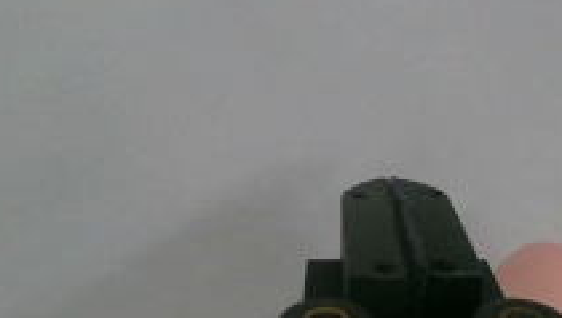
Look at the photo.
<question>Depth to the white table cover at pixel (30, 102), please. Measure in centimeters.</question>
<answer>12.9 centimetres</answer>
<question>The spot at pixel (520, 44) and the spot at pixel (247, 303): which of them is farther from the lens?</question>
<answer>the spot at pixel (520, 44)</answer>
<question>Depth to the spot at pixel (458, 265), please. Measure in centimeters.</question>
<answer>7.6 centimetres</answer>
<question>how far apart the spot at pixel (247, 303) and the white table cover at pixel (30, 102)
Measure in centimeters.</question>
<answer>6.3 centimetres</answer>
<question>What's the distance to the spot at pixel (38, 9) from the camera position? Measure in centimeters.</question>
<answer>13.8 centimetres</answer>
<question>Tell me the distance from the camera to the spot at pixel (223, 118). Measure in centimeters.</question>
<answer>13.3 centimetres</answer>
<question>Determine whether the spot at pixel (215, 76) or the spot at pixel (41, 276) is closer to the camera.</question>
<answer>the spot at pixel (41, 276)</answer>
